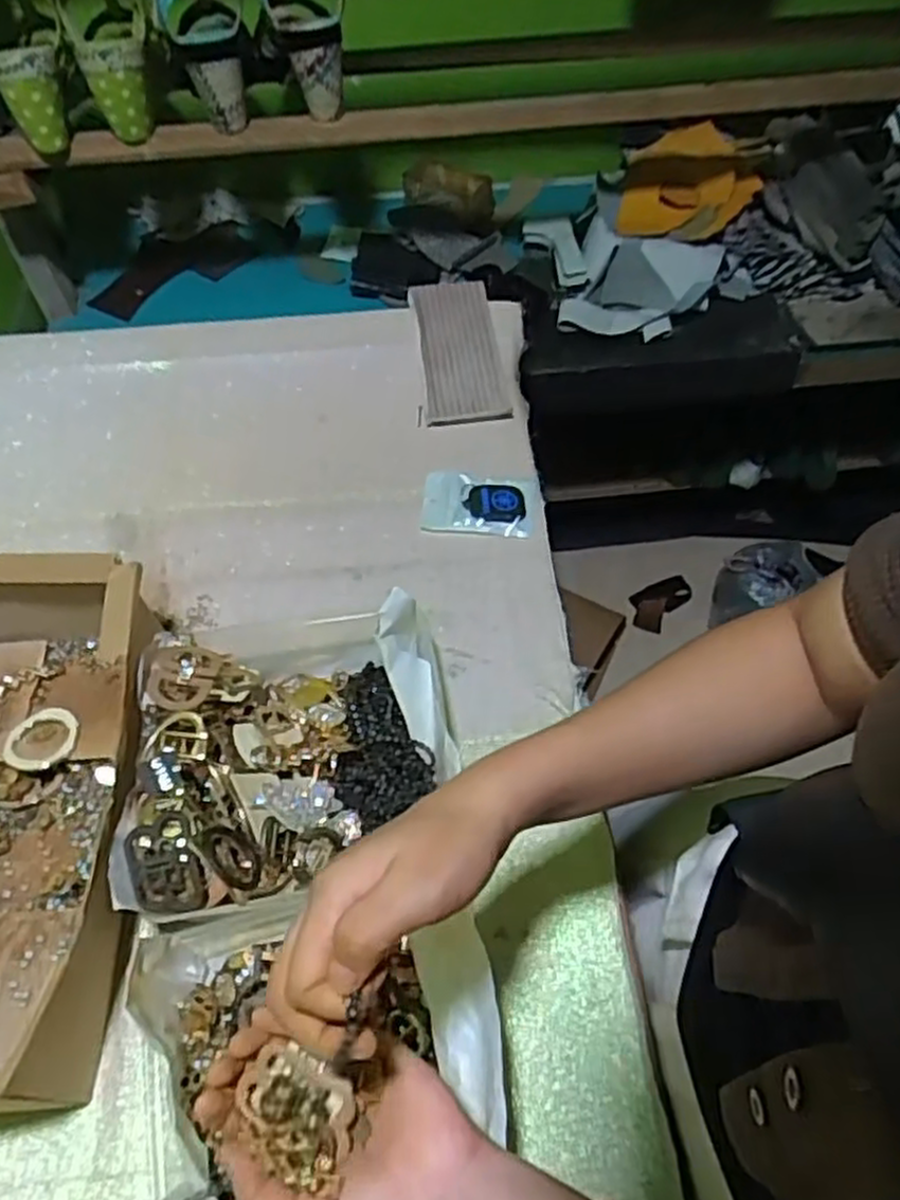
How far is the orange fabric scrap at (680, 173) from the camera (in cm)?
102.0
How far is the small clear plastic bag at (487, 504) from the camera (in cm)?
71.5
